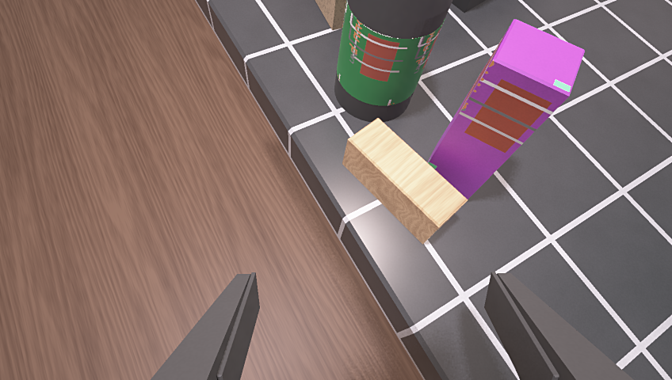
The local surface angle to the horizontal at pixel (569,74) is 0 deg.
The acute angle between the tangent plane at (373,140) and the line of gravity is 90 deg.
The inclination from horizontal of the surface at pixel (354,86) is 90 deg.
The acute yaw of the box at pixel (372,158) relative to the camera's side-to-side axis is 48 deg.
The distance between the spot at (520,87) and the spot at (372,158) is 2.7 inches.
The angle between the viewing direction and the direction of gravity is 27 deg.
